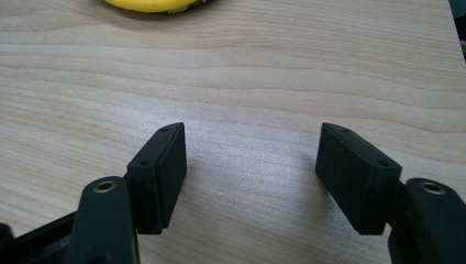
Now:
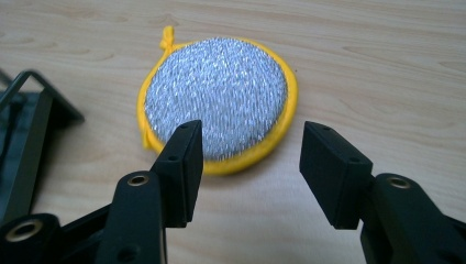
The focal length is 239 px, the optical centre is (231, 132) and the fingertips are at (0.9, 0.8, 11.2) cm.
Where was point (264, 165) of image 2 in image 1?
[206, 9]
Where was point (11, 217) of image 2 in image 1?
out of view
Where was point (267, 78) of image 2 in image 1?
out of view
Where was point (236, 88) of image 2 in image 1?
out of view
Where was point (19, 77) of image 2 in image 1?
out of view
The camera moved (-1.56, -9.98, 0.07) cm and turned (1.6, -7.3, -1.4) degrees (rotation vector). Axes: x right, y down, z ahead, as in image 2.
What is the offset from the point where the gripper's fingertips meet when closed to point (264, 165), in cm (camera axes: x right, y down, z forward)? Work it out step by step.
In image 1: (206, 9)
Lens distortion: small
Without the rotation = (206, 9) rotated by (-1.6, 7.3, 1.4) degrees = (240, 18)
Disparity in y = 18 - 165 = -147 px
Pixels from centre = 18 - 132 = -114 px
Depth = (focal length * move down - pixels from centre * move ahead) / disparity = (239 * (-9.98) - (-114) * 0.07) / (-147) = (-2385.22 - (-7.98)) / (-147) = -2377.24 / (-147) = 16.2 cm
Right of the camera = (x - centre x) * depth / focal length = (264 - 231) * 16.2 / 239 = 2.2 cm
Down from the camera = (y - centre y) * depth / focal length = (165 - 132) * 16.2 / 239 = 2.2 cm
Offset = (right, down, depth) - fingertips = (2.2, 2.2, 16.2) - (0.9, 0.8, 11.2) = (1.3, 1.4, 5.0) cm
Between the fingers? no
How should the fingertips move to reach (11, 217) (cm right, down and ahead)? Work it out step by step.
In image 1: out of view, so can't triangulate
Depth by eye ≈ 14.7 cm
Right of the camera ≈ -13.7 cm
Down from the camera ≈ 5.2 cm
Offset = (right, down, depth) - fingertips = (-13.7, 5.2, 14.7) - (0.9, 0.8, 11.2) = (-14.6, 4.4, 3.5) cm
Between the fingers? no
